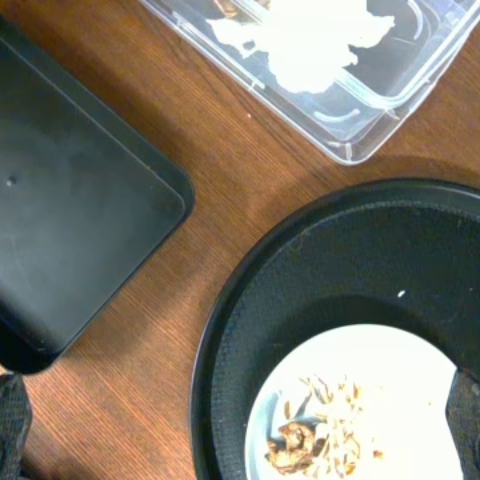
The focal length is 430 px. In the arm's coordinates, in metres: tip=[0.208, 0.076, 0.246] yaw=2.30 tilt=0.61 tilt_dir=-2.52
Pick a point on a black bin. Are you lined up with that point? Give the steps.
Black bin: pixel (2, 187)
Spot straight below the gripper: (217, 330)
Gap right in the picture ≈ -0.177 m
Gap up in the picture ≈ 0.113 m
Picture right, in the arm's axes = (cos(yaw), sin(yaw)) = (cos(2.30), sin(2.30)) = (-0.666, 0.746)
Picture up, in the arm's axes = (-sin(yaw), cos(yaw)) = (-0.746, -0.666)
Move = gap right * picture right + gap up * picture up = -0.177 * (-0.666, 0.746) + 0.113 * (-0.746, -0.666) = (0.034, -0.207) m
Target = tip + move = (0.208, 0.076) + (0.034, -0.207) = (0.242, -0.131) m
Length of the move = sqrt(0.034^2 + (-0.207)^2) = 0.210 m
Lined up (within 0.02 m)? 0.210 >= 0.02, so no
